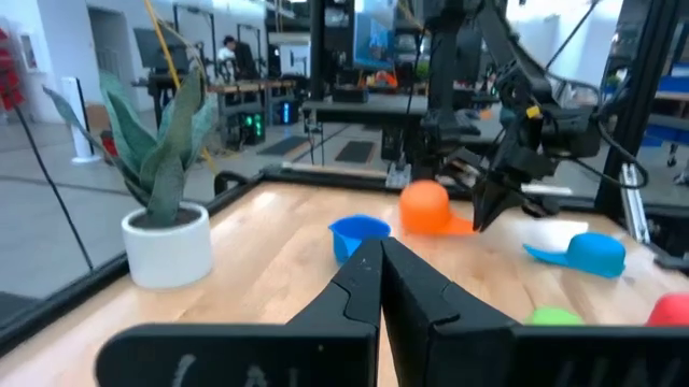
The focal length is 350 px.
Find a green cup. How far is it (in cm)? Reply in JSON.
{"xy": [546, 316], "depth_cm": 34.6}
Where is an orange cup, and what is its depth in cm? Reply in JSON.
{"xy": [429, 219], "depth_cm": 56.2}
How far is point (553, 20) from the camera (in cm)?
434.8
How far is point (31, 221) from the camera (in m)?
2.43
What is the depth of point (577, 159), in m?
0.50
